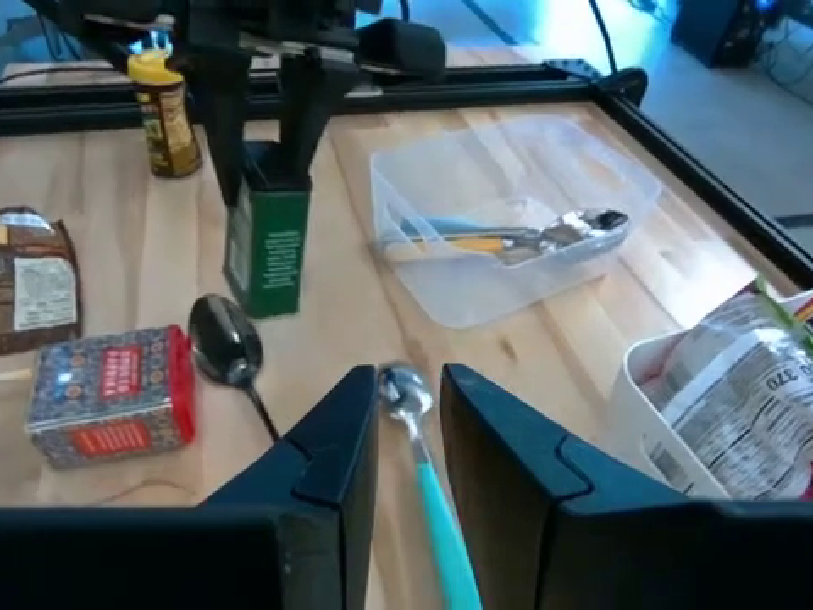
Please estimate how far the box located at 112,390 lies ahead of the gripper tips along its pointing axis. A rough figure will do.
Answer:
approximately 17 centimetres
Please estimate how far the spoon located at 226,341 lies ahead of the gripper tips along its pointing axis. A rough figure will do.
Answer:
approximately 23 centimetres
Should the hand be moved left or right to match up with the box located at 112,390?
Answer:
left
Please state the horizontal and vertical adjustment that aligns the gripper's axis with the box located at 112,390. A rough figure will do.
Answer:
15 centimetres left, 10 centimetres down
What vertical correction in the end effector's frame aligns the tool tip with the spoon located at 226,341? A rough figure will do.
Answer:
10 centimetres down
